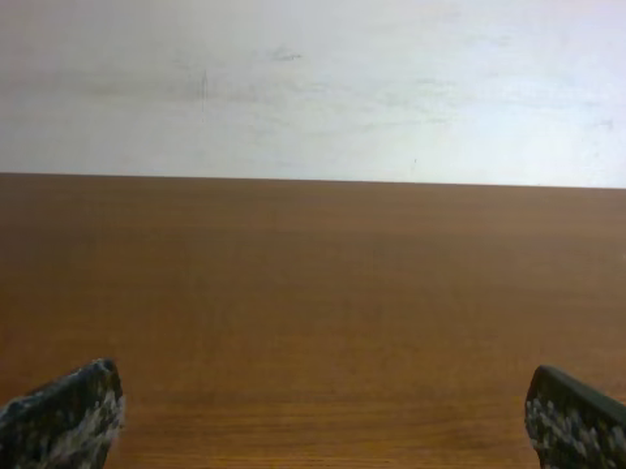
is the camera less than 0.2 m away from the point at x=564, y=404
Yep
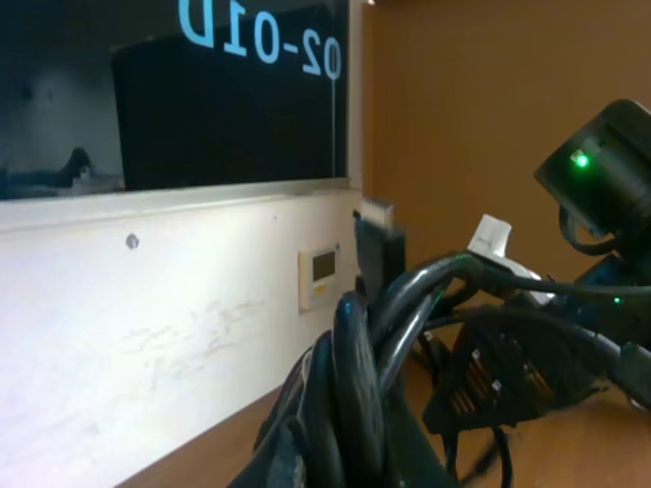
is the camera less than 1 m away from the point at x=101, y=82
Yep
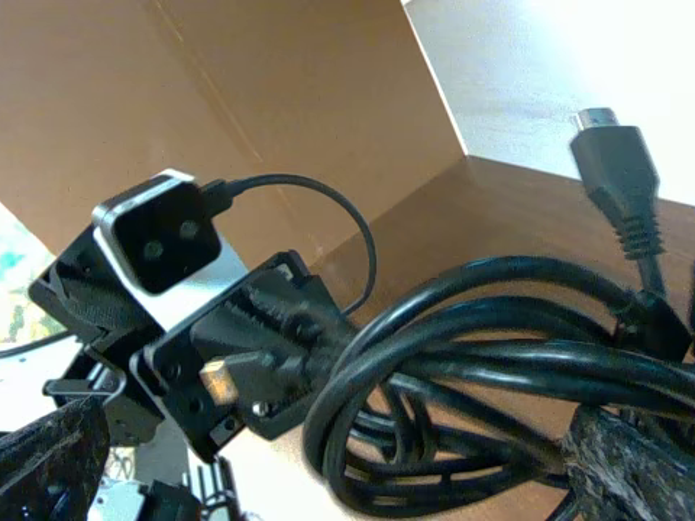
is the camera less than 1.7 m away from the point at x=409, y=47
Yep
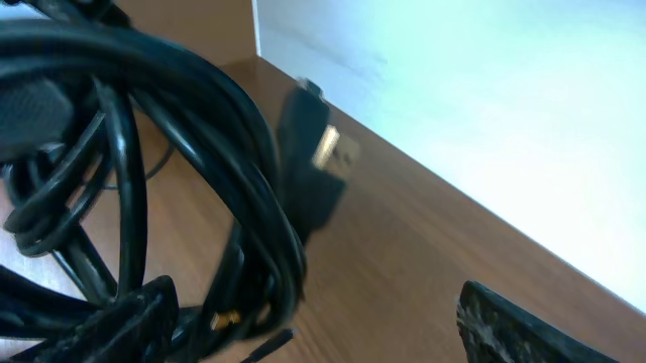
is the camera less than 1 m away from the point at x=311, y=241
Yep
